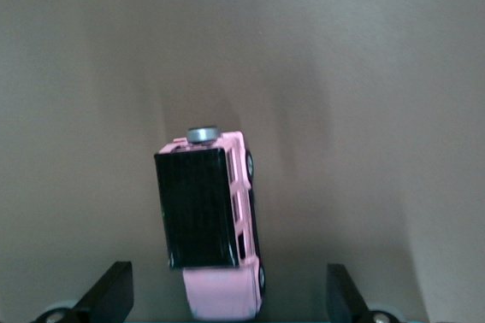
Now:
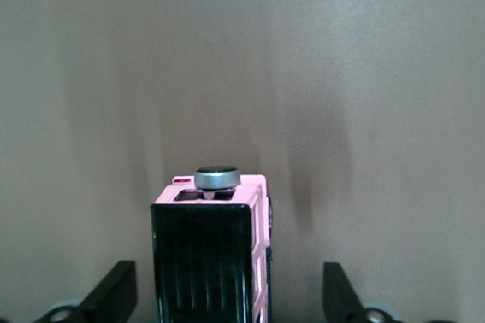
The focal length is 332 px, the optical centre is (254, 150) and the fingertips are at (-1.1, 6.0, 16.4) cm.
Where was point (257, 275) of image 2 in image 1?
[237, 203]
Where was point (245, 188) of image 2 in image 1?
[224, 140]
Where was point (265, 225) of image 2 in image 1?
[243, 169]
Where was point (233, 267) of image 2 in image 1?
[215, 193]
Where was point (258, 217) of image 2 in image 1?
[235, 161]
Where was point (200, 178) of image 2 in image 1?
[190, 134]
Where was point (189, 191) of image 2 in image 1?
[183, 146]
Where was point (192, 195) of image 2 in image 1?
[184, 147]
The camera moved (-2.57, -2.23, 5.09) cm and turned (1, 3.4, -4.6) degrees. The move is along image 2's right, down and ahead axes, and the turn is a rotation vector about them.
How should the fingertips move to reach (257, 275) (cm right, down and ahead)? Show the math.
Match in image 1: (237, 203)
Lens distortion: small
Corrected for the turn = (237, 203) rotated by (-1, -3.4, 4.6) degrees = (213, 207)
Disparity in y = 207 − 275 = -68 px
Pixels from centre = 207 − 150 = 57 px
Depth = (focal length × move down − pixels from centre × move ahead) ÷ disparity = (332 × (-2.23) − 57 × 5.09) ÷ (-68) = (-740.36 − 290.13) ÷ (-68) = -1030.49 ÷ (-68) = 15.2 cm
Right of the camera = (x − centre x) × depth ÷ focal length = (257 − 254) × 15.2 ÷ 332 = 0.1 cm
Down from the camera = (y − centre y) × depth ÷ focal length = (275 − 150) × 15.2 ÷ 332 = 5.7 cm
Offset = (right, down, depth) − fingertips = (0.1, 5.7, 15.2) − (-1.1, 6.0, 16.4) = (1.2, -0.3, -1.2) cm
Is that point where the fingertips would close? yes
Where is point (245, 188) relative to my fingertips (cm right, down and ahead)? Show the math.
Match in image 1: (224, 140)
Lens distortion: small
Corrected for the turn = (224, 140) rotated by (-1, -3.4, 4.6) degrees = (205, 143)
Disparity in y = 143 − 188 = -45 px
Pixels from centre = 143 − 150 = -7 px
Depth = (focal length × move down − pixels from centre × move ahead) ÷ disparity = (332 × (-2.23) − (-7) × 5.09) ÷ (-45) = (-740.36 − (-35.63)) ÷ (-45) = -704.73 ÷ (-45) = 15.7 cm
Right of the camera = (x − centre x) × depth ÷ focal length = (245 − 254) × 15.7 ÷ 332 = -0.4 cm
Down from the camera = (y − centre y) × depth ÷ focal length = (188 − 150) × 15.7 ÷ 332 = 1.8 cm
Offset = (right, down, depth) − fingertips = (-0.4, 1.8, 15.7) − (-1.1, 6.0, 16.4) = (0.7, -4.2, -0.7) cm
Is that point where the fingertips would close? no
